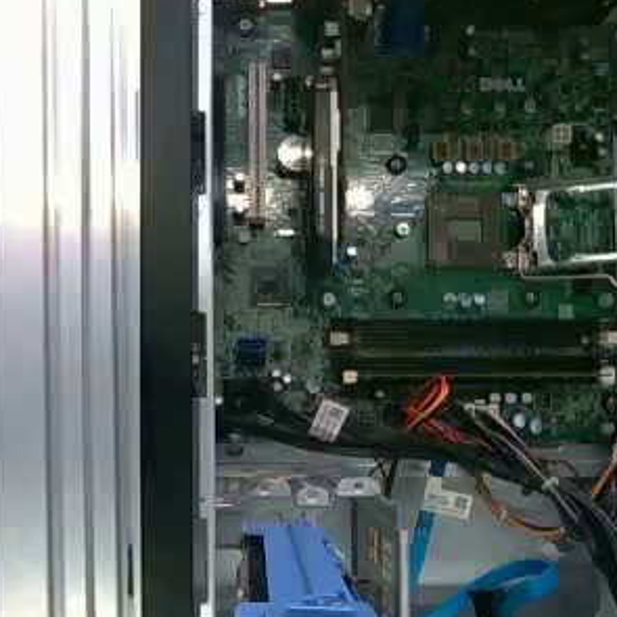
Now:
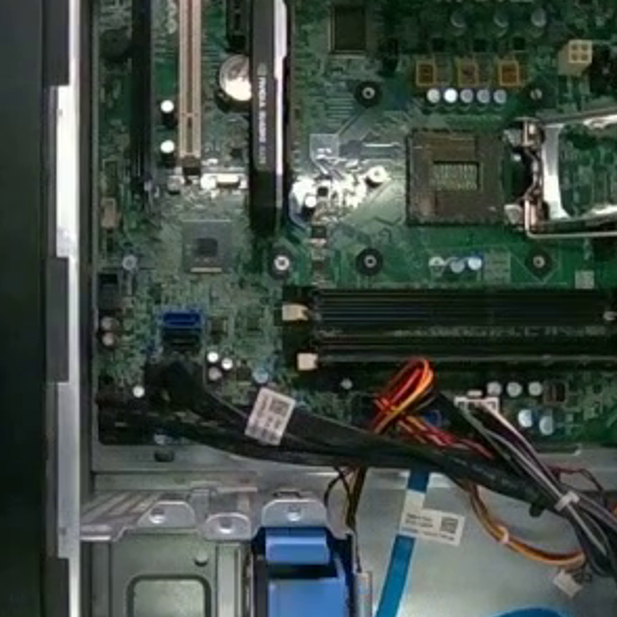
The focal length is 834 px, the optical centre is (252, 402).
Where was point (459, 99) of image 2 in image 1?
[467, 169]
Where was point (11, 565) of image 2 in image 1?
[171, 522]
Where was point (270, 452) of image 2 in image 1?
[326, 447]
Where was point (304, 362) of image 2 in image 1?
[348, 378]
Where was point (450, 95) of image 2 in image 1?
[460, 166]
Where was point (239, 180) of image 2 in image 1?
[294, 233]
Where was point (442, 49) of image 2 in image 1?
[454, 129]
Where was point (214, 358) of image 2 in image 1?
[277, 374]
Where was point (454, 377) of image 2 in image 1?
[464, 389]
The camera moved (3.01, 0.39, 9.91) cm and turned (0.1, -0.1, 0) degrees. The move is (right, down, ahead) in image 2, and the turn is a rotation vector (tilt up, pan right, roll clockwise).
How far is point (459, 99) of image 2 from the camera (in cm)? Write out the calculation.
Same point in image 1: (467, 169)
Lens distortion: small
With the camera's turn undone = (467, 169) rotated by (-0.1, 0.1, 0) degrees = (468, 170)
Disparity in y = 170 - 99 = 71 px
Pixels from centre = 170 - 402 = -232 px
Depth = (focal length * move down - pixels from centre * move ahead) / disparity = (834 * 0.39 - (-232) * 9.91) / 71 = (325.26 - (-2299.12)) / 71 = 2624.38 / 71 = 37.0 cm
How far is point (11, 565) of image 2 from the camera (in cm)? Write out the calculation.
Same point in image 1: (171, 522)
Lens distortion: small
With the camera's turn undone = (171, 522) rotated by (-0.1, 0.1, 0) degrees = (172, 523)
Disparity in x = 172 - 11 = 161 px
Pixels from centre = 172 - 252 = -80 px
Depth = (focal length * move right - pixels from centre * move ahead) / disparity = (834 * 3.01 - (-80) * 9.91) / 161 = (2510.34 - (-792.8)) / 161 = 3303.14 / 161 = 20.5 cm
